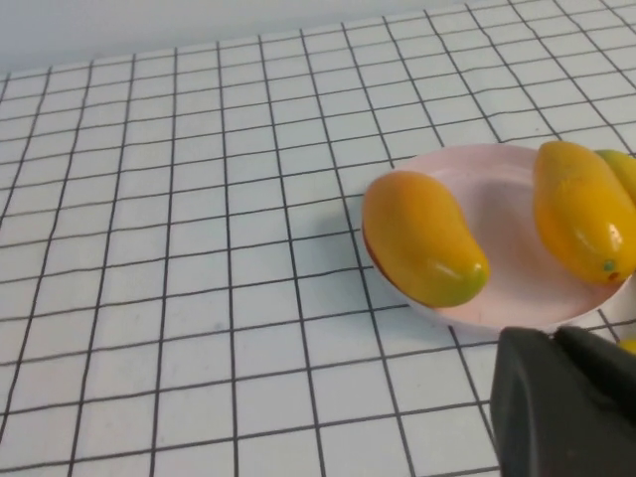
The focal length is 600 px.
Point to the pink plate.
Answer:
[502,199]

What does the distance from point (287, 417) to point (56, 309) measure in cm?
20.0

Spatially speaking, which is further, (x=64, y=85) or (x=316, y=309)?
(x=64, y=85)

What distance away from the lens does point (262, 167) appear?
1.756ft

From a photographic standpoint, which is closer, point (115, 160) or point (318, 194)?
point (318, 194)

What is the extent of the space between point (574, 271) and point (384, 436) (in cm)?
16.3

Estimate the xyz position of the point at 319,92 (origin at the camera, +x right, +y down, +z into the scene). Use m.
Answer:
(0.005, -0.156, 0.610)

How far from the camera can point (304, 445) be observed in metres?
0.35

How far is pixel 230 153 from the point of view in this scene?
0.55m

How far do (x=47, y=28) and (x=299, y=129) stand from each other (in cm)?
33.8

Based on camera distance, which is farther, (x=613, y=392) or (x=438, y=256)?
(x=438, y=256)

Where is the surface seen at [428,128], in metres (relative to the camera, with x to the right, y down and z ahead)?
(0.105, -0.108, 0.549)

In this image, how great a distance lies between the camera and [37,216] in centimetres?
52.3

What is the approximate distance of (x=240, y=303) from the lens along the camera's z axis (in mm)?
430

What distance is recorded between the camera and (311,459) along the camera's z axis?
34.4 centimetres

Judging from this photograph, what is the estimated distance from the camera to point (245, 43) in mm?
698

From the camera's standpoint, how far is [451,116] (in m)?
0.56

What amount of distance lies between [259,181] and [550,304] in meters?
0.26
